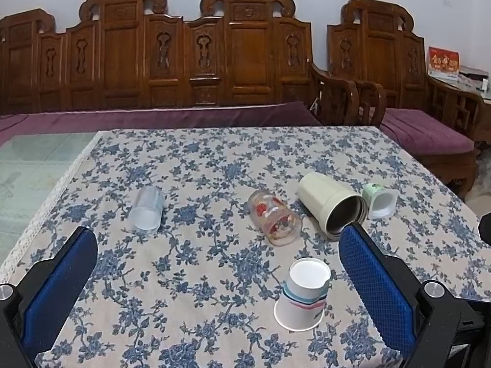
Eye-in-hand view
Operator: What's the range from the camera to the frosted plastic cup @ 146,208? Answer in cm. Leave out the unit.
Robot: 51.5
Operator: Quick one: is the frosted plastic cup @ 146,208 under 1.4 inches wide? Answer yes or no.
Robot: no
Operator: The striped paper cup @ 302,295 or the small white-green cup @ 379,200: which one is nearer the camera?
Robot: striped paper cup
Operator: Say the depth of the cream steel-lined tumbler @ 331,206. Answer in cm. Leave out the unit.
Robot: 47.1
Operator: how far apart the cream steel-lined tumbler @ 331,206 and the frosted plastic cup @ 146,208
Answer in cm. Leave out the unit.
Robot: 31.9
